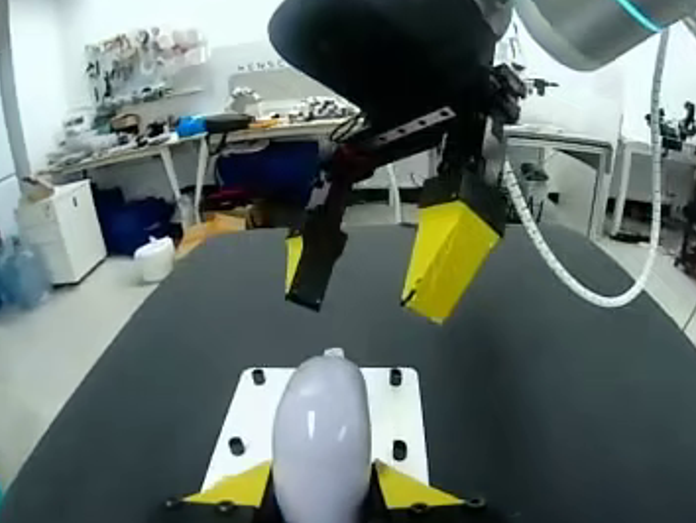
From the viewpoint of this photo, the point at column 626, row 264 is 2236mm away.
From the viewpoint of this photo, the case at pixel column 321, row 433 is 83mm away.
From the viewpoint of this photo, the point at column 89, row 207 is 2457mm away.
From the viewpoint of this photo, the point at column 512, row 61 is 2268mm away.
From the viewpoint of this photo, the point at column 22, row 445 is 1122mm away.
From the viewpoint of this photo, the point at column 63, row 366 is 1578mm away.
